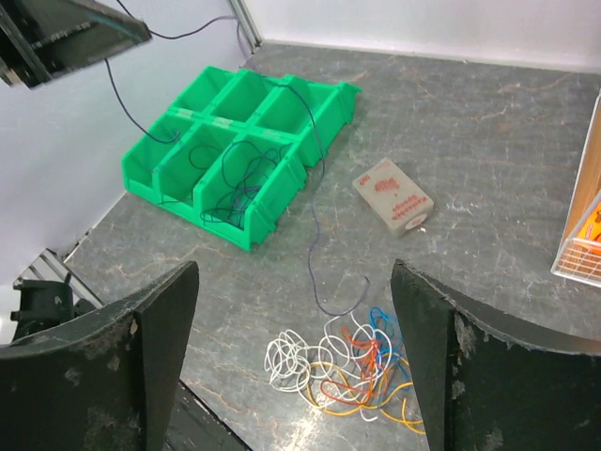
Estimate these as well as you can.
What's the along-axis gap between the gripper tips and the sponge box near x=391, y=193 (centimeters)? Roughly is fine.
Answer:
29 centimeters
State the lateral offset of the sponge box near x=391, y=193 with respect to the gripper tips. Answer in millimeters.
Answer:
137 millimeters right
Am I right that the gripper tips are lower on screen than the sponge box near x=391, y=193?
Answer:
yes
